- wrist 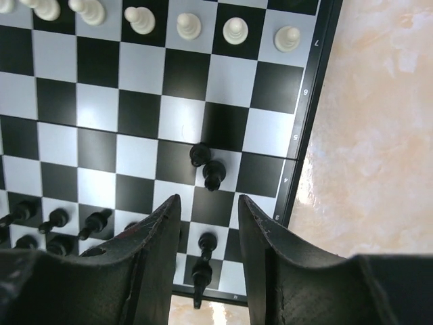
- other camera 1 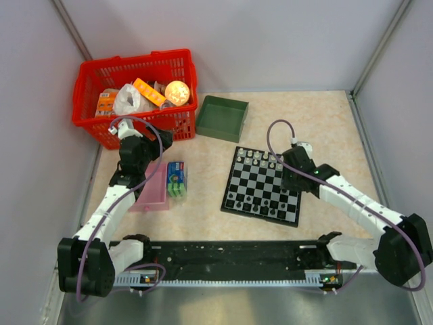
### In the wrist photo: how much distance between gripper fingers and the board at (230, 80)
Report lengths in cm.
8.6

